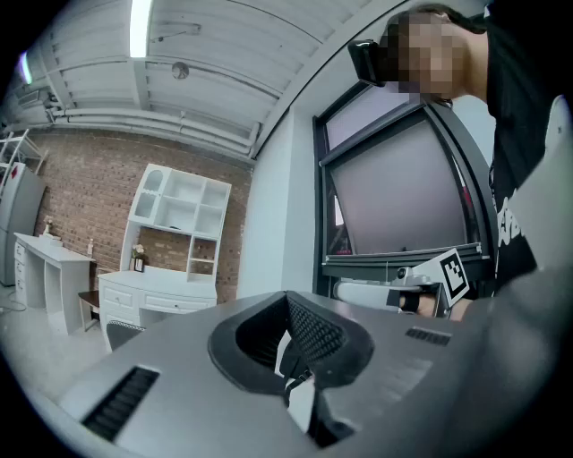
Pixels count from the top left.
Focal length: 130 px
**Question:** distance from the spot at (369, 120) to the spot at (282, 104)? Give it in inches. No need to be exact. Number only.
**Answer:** 39

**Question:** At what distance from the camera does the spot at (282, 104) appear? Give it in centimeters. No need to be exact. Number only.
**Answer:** 120

